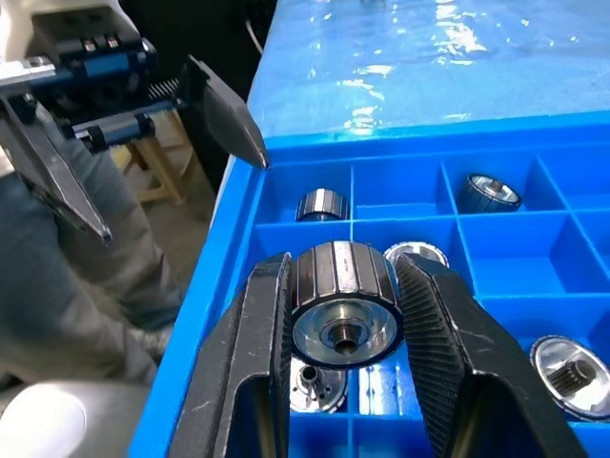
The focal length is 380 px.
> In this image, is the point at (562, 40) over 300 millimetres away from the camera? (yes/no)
Yes.
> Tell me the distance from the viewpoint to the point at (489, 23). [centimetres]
45.9
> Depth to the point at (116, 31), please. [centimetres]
16.3
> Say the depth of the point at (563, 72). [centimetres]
35.1
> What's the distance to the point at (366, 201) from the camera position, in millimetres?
242
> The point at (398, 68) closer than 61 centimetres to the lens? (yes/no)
Yes.
